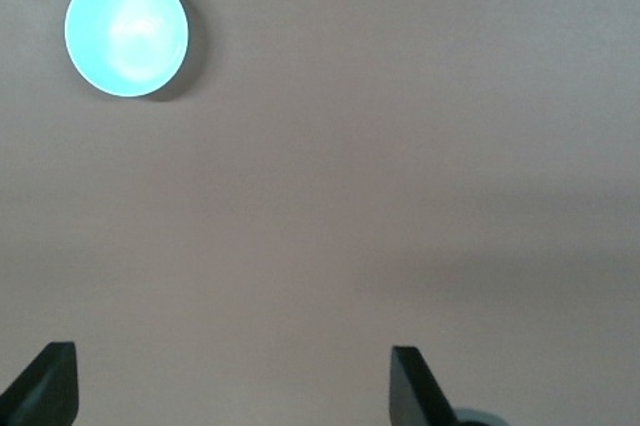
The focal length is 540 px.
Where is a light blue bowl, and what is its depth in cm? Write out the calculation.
Location: (124, 19)
Opposite edges: (65, 32), (186, 32)
Size in pixels = 186 − 65 = 121 px
Real size ≈ 11.8 cm
Depth = focal length × real size ÷ size in pixels = 540 × 11.8 ÷ 121 = 52.7 cm
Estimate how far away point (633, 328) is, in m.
0.570
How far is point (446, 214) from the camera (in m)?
0.562
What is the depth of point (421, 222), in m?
0.565
